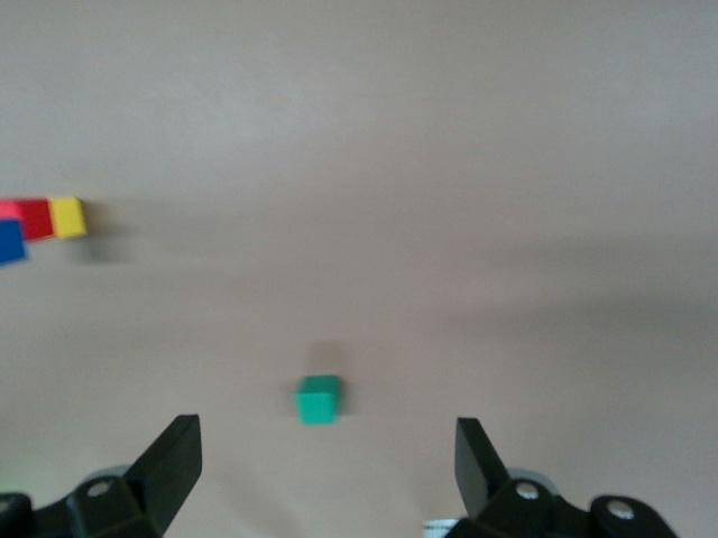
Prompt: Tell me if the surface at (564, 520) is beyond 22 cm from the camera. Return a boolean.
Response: False

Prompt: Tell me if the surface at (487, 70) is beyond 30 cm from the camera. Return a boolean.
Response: True

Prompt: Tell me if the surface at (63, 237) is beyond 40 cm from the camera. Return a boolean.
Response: True

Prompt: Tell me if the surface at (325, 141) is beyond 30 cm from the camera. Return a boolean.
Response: True

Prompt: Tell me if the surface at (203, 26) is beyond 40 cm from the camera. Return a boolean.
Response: True

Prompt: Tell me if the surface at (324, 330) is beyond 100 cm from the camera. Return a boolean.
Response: False

